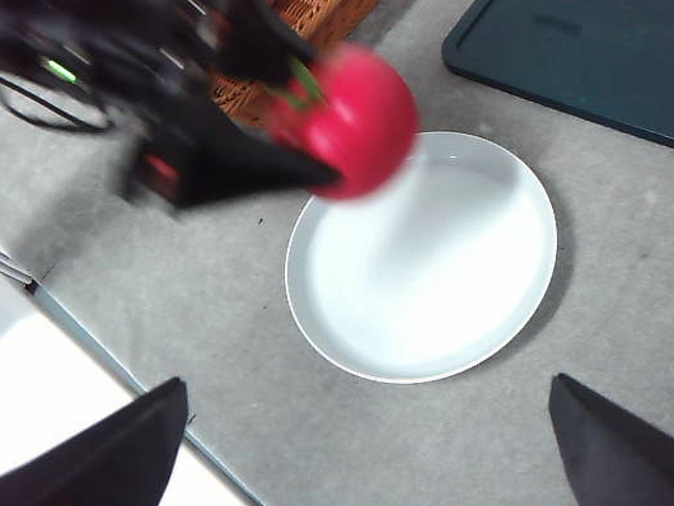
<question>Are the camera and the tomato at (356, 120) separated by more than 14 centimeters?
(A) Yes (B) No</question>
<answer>A</answer>
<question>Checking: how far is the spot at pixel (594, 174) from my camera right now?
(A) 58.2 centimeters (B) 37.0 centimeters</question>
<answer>B</answer>
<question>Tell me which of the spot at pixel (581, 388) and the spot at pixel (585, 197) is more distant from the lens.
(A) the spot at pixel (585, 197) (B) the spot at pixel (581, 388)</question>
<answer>A</answer>
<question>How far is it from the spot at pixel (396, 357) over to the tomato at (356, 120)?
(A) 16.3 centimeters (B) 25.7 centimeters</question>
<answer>A</answer>
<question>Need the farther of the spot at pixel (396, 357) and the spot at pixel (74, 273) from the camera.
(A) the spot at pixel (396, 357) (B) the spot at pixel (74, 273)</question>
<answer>B</answer>
